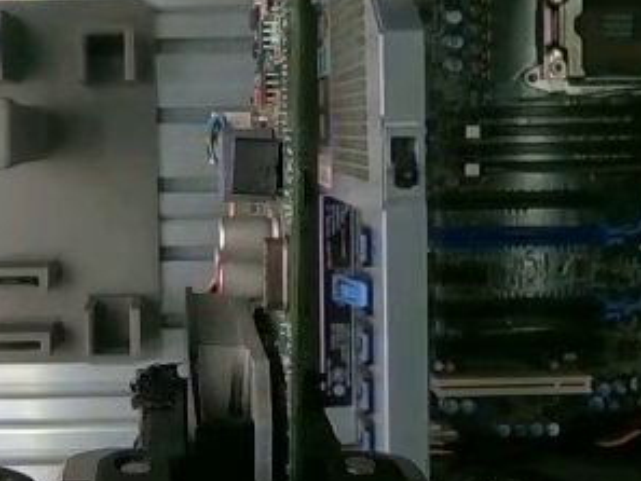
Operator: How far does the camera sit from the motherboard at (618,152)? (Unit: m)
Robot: 0.500 meters.
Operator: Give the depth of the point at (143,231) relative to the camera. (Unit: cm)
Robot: The depth is 48.2 centimeters.
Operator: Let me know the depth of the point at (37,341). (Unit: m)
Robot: Maybe 0.463 meters.
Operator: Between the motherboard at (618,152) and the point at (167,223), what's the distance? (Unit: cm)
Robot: Best guess: 25.6 centimeters.
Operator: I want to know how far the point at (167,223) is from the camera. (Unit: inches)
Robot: About 19.2 inches from the camera.
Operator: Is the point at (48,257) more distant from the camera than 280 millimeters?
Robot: yes
